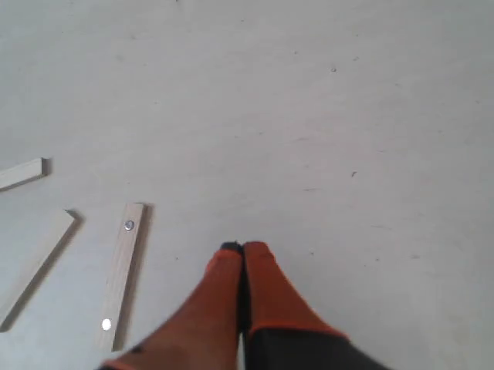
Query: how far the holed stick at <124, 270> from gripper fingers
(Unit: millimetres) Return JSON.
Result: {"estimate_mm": 218}
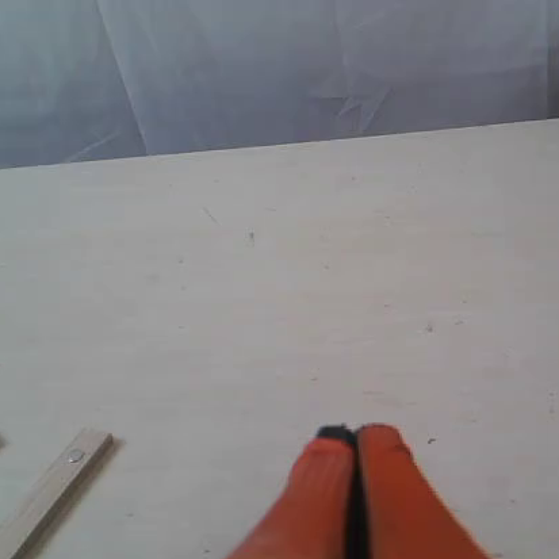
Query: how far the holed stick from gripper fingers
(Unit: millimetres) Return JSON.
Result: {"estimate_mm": 270}
